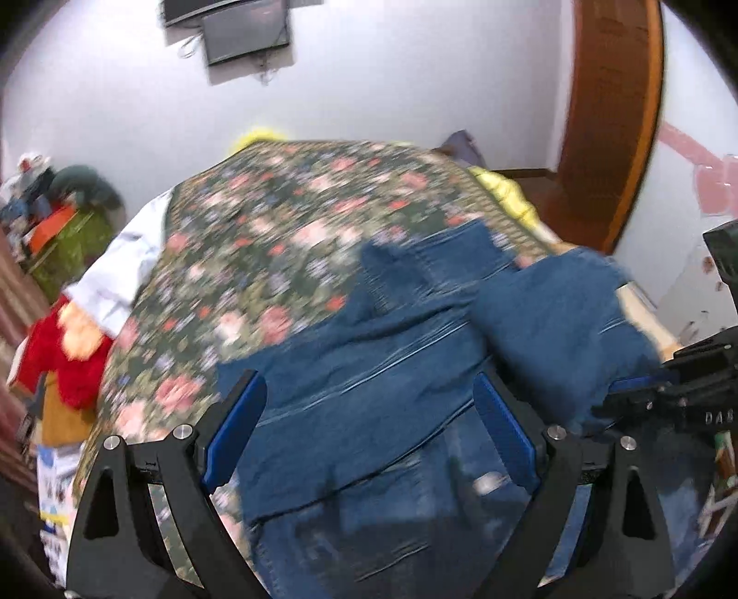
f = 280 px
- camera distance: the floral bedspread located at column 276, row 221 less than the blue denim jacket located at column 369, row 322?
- no
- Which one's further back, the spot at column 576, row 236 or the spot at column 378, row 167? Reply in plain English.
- That's the spot at column 576, row 236.
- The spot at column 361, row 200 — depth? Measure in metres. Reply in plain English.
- It's roughly 0.445 metres from the lens.
